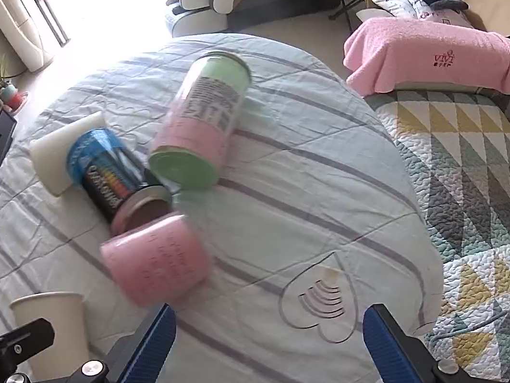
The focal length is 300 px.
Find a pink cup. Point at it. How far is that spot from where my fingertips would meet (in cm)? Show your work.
Where the fingertips would meet: pixel (270, 313), depth ~ 12.9 cm
Pink cup: pixel (157, 261), depth ~ 19.1 cm
Forward = object depth - fingertip depth = 19.1 - 12.9 = 6.2 cm
Right of the fingertips ~ -7.6 cm
Down from the fingertips ~ -1.6 cm
Distance = sqrt(forward**2 + right**2 + down**2) = sqrt(6.2**2 + (-7.6)**2 + (-1.6)**2) = 9.9 cm
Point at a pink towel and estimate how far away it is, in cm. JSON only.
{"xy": [389, 50], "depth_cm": 60.8}
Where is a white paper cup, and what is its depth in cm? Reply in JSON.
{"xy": [61, 309], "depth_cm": 19.2}
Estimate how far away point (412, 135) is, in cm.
69.0
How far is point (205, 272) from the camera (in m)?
0.214
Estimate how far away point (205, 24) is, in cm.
140.2
